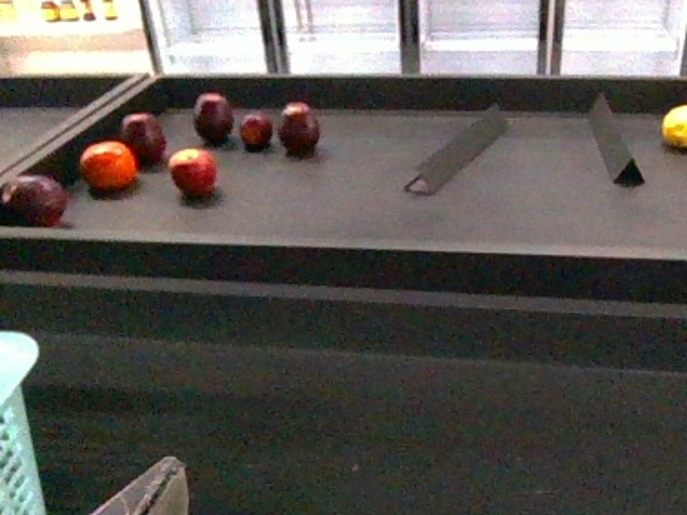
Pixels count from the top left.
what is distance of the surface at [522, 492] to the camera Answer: 23.1 inches
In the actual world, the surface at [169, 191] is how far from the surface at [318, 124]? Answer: 11.0 inches
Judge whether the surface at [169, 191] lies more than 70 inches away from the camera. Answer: No
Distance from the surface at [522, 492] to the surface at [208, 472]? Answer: 10.9 inches
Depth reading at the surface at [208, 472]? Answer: 25.3 inches
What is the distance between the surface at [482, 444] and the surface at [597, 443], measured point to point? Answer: 4.1 inches
